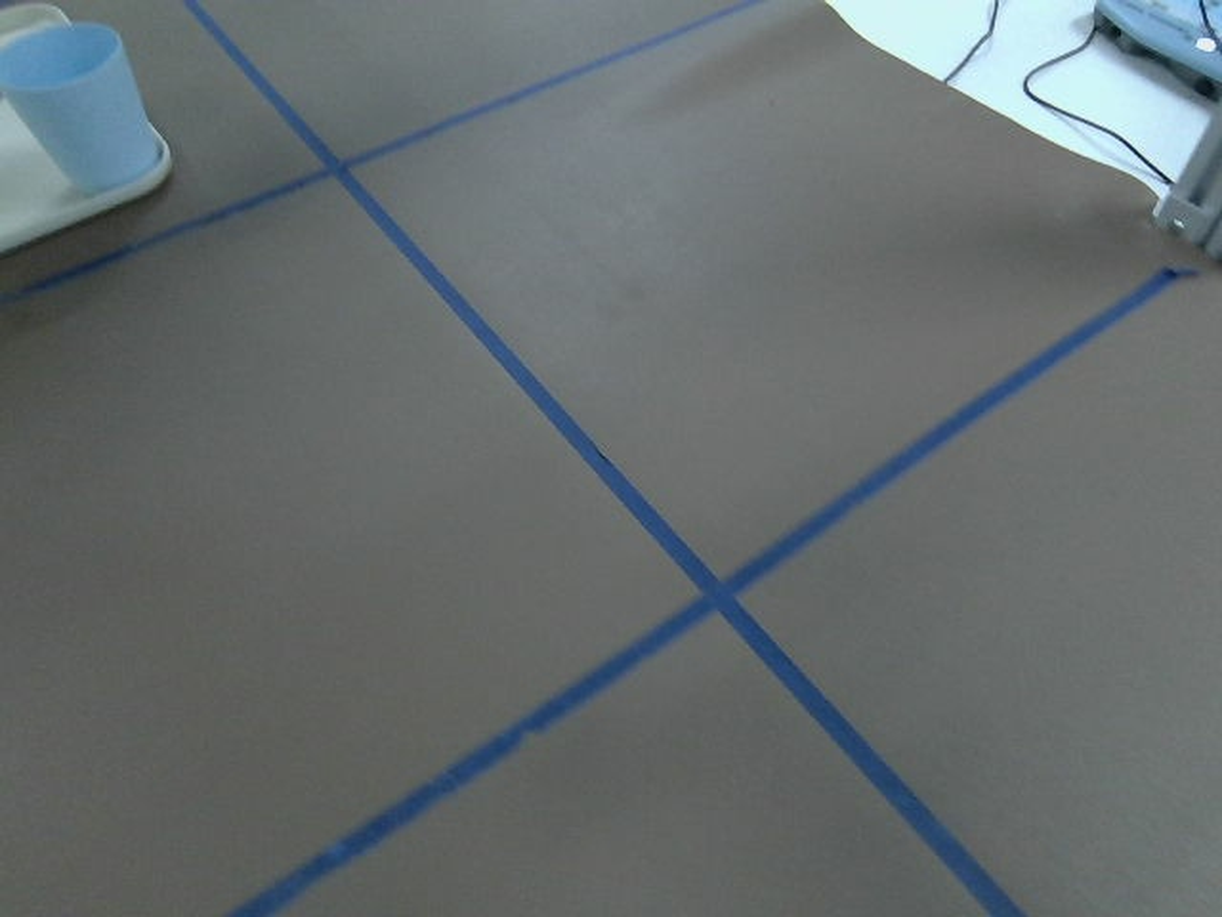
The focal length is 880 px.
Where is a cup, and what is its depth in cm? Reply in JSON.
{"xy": [65, 75], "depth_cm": 55.1}
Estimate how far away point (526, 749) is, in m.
0.35
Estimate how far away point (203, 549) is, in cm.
41.5
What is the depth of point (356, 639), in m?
0.38
